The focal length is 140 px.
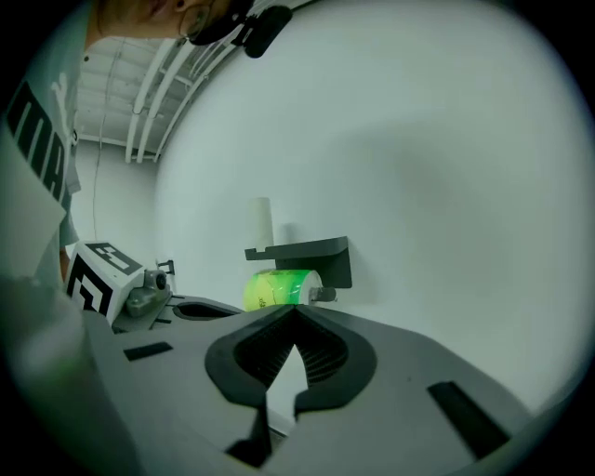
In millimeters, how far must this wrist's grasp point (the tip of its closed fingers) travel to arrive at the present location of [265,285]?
89

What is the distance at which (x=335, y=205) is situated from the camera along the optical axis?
24.2 cm

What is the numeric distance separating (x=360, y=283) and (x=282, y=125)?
15.07 inches

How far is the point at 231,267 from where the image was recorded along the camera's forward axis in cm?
42.4

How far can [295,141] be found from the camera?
0.907 feet

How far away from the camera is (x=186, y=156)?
2.152 ft

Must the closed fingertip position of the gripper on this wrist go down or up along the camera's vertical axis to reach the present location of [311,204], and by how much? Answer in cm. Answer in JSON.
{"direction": "up", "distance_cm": 11.2}

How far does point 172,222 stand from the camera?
793 millimetres

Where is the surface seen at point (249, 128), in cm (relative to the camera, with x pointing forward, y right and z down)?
(35.4, -13.4, -32.0)

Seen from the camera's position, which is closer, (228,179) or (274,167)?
(274,167)

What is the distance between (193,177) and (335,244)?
0.73 metres

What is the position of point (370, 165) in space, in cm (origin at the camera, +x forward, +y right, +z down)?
(20.3, 12.6, -11.7)

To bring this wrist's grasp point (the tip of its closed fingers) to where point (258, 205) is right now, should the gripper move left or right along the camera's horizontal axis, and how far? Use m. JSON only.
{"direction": "left", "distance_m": 0.055}

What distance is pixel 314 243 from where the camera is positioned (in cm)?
17.3

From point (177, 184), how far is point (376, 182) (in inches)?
42.17

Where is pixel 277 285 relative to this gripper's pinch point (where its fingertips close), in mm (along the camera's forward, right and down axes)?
(72, -15, 13)

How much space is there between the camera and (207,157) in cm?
49.1

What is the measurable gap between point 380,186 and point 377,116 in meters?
0.13

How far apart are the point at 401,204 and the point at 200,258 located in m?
0.70

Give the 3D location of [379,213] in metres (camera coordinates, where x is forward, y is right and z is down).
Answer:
(0.203, 0.135, -0.035)

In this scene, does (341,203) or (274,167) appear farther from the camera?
(274,167)

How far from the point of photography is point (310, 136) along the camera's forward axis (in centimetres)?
25.6

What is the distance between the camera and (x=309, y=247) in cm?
17.8

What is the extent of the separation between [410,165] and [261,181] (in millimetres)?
310

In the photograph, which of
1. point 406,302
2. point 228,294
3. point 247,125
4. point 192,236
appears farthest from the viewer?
point 192,236

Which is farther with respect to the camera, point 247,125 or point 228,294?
point 228,294

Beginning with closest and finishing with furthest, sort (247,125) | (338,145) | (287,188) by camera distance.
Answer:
(338,145), (287,188), (247,125)
